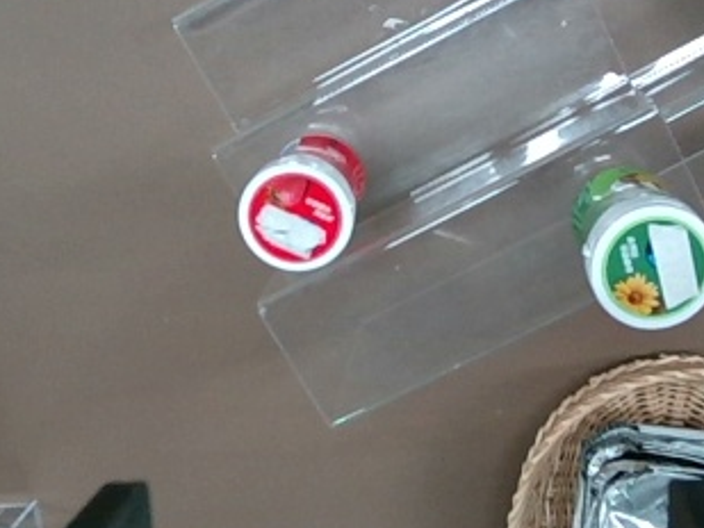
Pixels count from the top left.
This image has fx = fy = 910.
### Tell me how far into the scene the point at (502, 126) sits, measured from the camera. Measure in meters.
Its depth is about 0.559 meters.

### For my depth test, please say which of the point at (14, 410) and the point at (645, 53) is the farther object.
The point at (14, 410) is the more distant one.

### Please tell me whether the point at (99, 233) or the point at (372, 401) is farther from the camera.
The point at (99, 233) is farther.

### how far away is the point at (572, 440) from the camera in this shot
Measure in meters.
It's about 0.604 meters away.

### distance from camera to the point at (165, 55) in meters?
Close to 0.571 meters.

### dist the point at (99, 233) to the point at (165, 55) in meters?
They're about 0.126 meters apart.

